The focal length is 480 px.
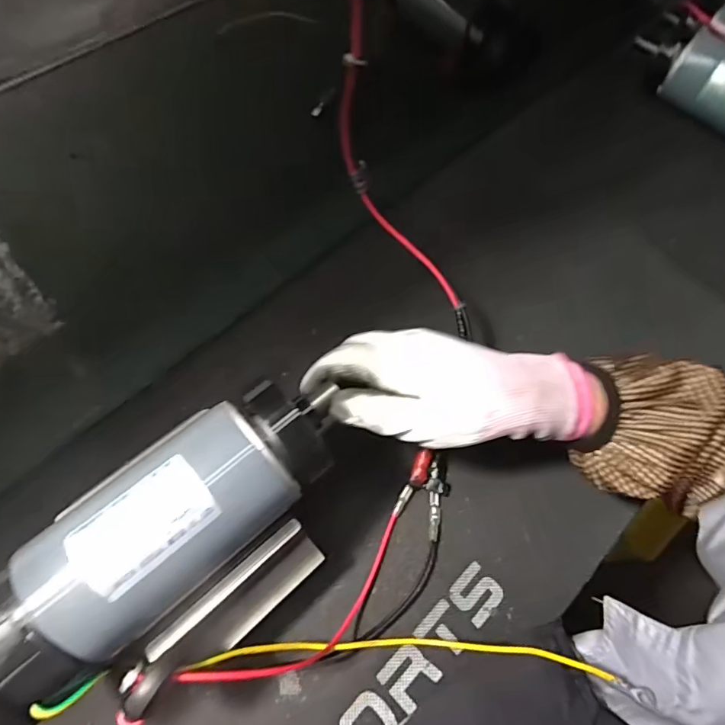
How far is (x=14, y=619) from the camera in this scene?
0.712 feet

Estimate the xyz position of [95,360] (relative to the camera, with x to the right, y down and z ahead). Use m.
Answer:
(-0.218, 0.000, 0.415)

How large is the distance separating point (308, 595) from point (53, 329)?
1.016 ft

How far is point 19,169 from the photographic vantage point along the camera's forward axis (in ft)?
1.67

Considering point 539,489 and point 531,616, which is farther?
point 539,489

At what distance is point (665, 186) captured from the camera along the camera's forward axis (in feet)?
1.69

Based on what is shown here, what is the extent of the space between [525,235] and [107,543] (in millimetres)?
491

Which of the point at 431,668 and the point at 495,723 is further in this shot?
the point at 431,668

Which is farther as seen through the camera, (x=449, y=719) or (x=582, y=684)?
(x=449, y=719)

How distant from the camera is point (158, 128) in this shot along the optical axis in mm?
546

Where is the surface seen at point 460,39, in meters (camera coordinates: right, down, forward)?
(0.114, -0.369, 0.550)

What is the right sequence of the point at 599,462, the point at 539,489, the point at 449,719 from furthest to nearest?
1. the point at 539,489
2. the point at 599,462
3. the point at 449,719

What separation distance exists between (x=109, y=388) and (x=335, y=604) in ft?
0.80

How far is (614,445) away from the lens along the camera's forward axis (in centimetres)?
28.9

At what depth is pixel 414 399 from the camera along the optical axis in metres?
0.28

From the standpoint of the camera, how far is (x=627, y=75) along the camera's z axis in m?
0.56

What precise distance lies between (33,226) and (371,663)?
0.48 meters

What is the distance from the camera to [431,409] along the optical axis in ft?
0.93

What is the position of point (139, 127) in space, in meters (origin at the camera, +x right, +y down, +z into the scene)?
(-0.237, -0.253, 0.543)

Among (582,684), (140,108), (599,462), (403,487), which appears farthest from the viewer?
(140,108)

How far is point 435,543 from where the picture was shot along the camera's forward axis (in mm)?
350

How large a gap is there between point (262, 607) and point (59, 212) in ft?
1.37

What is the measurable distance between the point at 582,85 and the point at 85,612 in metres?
0.69
